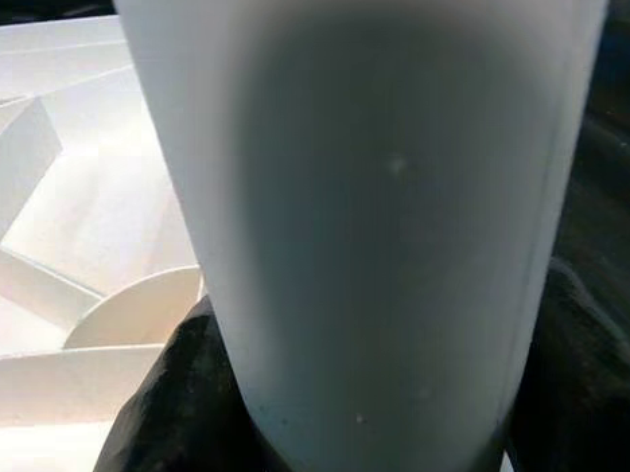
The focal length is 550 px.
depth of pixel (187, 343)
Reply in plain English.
Pixel (187, 343) sits 67 millimeters from the camera.

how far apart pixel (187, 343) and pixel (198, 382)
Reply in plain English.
As the crow flies, pixel (187, 343) to pixel (198, 382) is 7 millimeters.

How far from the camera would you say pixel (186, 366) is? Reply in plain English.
Along the camera's viewing axis, pixel (186, 366) is 64 millimeters out.

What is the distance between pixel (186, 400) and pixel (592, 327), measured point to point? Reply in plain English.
Pixel (592, 327) lies at a distance from pixel (186, 400) of about 46 millimeters.

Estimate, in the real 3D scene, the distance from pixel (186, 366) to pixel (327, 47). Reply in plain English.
In the real scene, pixel (186, 366) and pixel (327, 47) are separated by 39 millimeters, point to point.

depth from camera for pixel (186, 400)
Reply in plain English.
From the viewpoint of this photo, pixel (186, 400) is 60 millimeters away.

